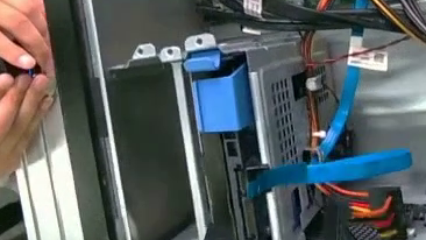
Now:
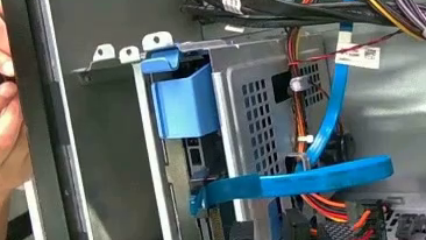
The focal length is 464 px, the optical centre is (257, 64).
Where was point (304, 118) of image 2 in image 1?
[316, 115]
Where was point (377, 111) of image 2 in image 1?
[376, 109]
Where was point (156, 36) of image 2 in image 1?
[199, 38]
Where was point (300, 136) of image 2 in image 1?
[314, 132]
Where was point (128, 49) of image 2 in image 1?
[169, 49]
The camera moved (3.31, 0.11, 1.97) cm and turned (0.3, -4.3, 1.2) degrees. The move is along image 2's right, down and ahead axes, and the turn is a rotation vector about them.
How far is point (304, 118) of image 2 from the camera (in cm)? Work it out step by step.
Same point in image 1: (316, 115)
Lens distortion: small
With the camera's turn undone = (316, 115) rotated by (-0.3, 4.3, -1.2) degrees = (353, 116)
Disparity in x = 353 - 304 = 49 px
Pixels from centre = 353 - 257 = 96 px
Depth = (focal length * move right - pixels from centre * move ahead) / disparity = (464 * 3.31 - 96 * 1.97) / 49 = (1535.84 - 189.12) / 49 = 1346.72 / 49 = 27.5 cm
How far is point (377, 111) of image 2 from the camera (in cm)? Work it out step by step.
Same point in image 1: (376, 109)
Lens distortion: small
With the camera's turn undone = (376, 109) rotated by (-0.3, 4.3, -1.2) degrees = (415, 110)
Disparity in x = 415 - 377 = 38 px
Pixels from centre = 415 - 257 = 158 px
Depth = (focal length * move right - pixels from centre * move ahead) / disparity = (464 * 3.31 - 158 * 1.97) / 38 = (1535.84 - 311.26) / 38 = 1224.58 / 38 = 32.2 cm
